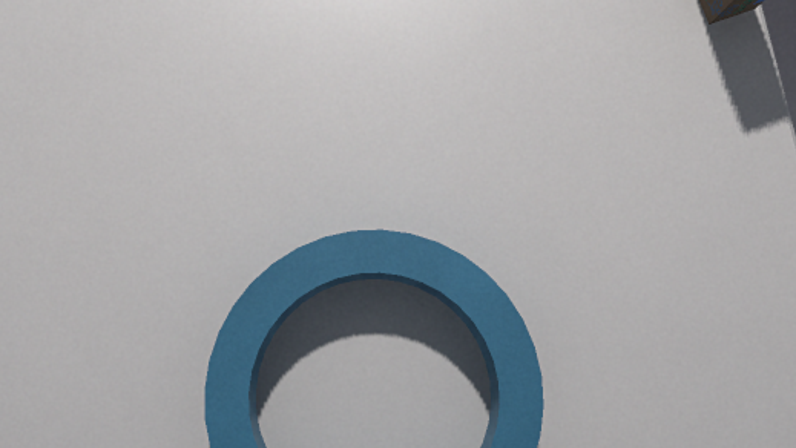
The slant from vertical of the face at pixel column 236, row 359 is 90 deg.
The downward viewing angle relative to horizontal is 82 deg.
